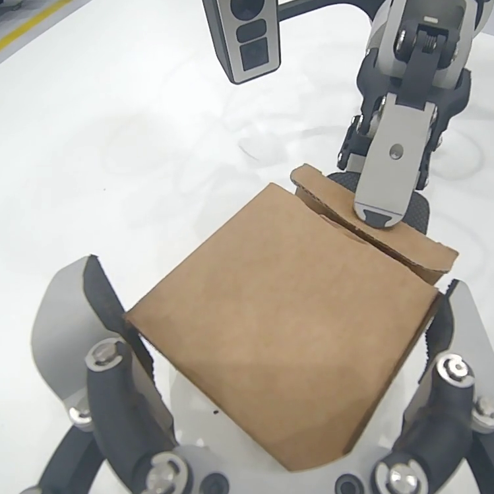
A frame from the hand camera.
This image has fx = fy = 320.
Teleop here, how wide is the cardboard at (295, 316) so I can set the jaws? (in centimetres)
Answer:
8.1 cm
